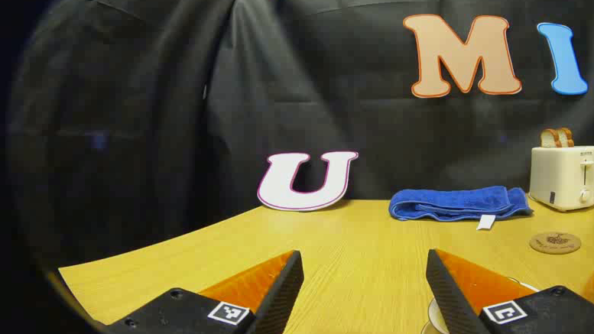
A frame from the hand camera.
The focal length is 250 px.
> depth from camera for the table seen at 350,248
Roughly 15.4 in from the viewpoint.
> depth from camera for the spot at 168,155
Roughly 28.2 in from the viewpoint.
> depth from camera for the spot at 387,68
Roughly 27.9 in from the viewpoint.
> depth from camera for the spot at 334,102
Roughly 33.5 in from the viewpoint.
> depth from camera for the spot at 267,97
Roughly 37.1 in from the viewpoint.
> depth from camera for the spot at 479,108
Roughly 22.9 in from the viewpoint.
